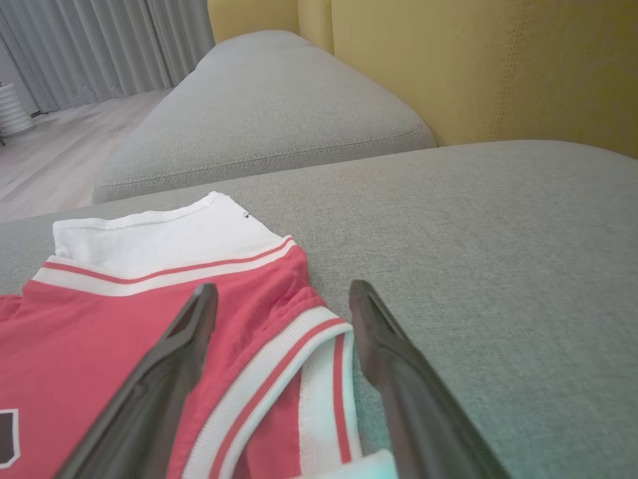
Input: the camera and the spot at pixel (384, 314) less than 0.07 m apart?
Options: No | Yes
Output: No
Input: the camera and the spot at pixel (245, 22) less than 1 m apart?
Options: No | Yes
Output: No
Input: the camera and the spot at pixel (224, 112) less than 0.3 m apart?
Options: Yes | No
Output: No
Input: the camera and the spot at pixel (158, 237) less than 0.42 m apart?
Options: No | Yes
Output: Yes
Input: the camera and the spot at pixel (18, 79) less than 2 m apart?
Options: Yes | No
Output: No
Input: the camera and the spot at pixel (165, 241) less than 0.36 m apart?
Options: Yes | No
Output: Yes
